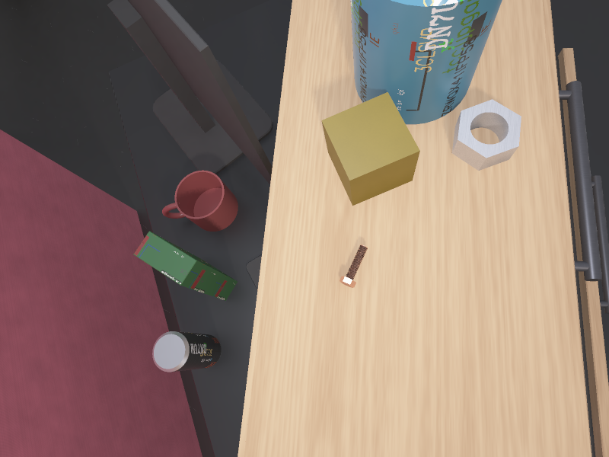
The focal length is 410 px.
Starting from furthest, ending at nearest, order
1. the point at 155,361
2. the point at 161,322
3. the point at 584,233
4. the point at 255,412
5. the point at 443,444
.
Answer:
the point at 161,322, the point at 155,361, the point at 584,233, the point at 255,412, the point at 443,444

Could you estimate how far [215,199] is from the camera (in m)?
0.749

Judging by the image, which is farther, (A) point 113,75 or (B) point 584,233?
(A) point 113,75

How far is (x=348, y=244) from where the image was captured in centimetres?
28.7

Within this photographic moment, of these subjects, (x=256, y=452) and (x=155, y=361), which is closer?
(x=256, y=452)

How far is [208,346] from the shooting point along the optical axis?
2.039 feet

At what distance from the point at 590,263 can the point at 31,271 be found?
94.1 cm

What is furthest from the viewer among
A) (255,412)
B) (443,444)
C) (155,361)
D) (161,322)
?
(161,322)

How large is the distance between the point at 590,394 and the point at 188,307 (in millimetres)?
571

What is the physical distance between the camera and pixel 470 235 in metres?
0.276

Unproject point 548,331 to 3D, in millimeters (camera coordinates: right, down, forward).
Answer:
(150, 64, 252)

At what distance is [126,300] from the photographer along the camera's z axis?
1152 millimetres

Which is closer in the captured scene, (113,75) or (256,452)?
(256,452)

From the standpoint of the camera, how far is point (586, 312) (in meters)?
0.442

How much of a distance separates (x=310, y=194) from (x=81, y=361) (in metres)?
0.806

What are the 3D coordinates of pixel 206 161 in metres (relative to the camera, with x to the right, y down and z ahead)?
(-0.184, -0.127, 0.768)

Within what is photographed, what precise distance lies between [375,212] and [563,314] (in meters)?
0.133

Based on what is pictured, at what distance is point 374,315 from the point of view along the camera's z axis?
0.887 feet

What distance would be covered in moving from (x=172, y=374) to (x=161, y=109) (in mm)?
802

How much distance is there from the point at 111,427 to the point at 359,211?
862 millimetres

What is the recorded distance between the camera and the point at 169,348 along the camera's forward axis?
1.809 feet

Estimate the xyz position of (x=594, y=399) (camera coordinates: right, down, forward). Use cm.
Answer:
(29.7, 17.5, 41.8)

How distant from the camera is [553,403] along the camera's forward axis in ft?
0.791
